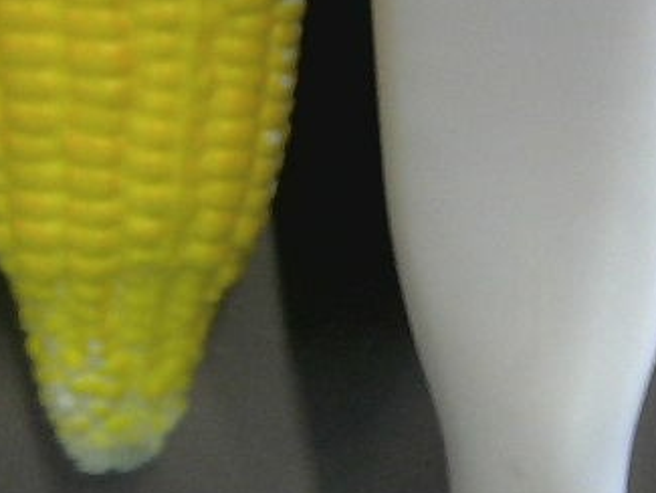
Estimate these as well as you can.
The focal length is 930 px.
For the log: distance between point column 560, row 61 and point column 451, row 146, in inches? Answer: About 0.6 inches.
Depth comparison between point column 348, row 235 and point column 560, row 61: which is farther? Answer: Point column 348, row 235.
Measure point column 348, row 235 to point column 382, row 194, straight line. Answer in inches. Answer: About 0.4 inches.
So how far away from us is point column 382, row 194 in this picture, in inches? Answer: About 6.3 inches.
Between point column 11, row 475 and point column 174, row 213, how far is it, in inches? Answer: About 2.9 inches.
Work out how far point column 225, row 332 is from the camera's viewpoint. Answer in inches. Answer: About 6.5 inches.
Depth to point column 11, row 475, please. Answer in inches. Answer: About 6.6 inches.
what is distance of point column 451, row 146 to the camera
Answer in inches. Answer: About 4.2 inches.
